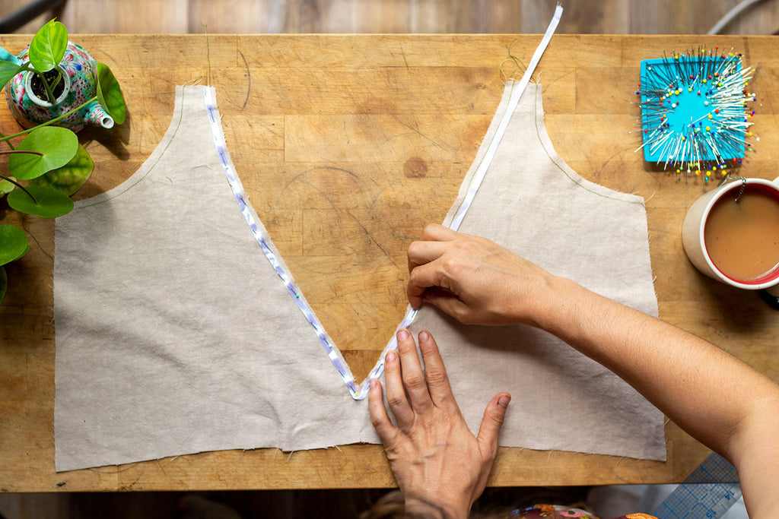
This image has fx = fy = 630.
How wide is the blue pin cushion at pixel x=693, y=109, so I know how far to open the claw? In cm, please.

9.6 cm

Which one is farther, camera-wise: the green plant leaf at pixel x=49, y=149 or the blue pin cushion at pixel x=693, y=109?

the blue pin cushion

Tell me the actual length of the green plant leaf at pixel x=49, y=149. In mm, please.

60 mm

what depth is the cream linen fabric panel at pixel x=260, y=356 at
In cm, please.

57.7 cm

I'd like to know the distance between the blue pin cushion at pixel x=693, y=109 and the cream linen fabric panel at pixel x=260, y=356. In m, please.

0.461 m

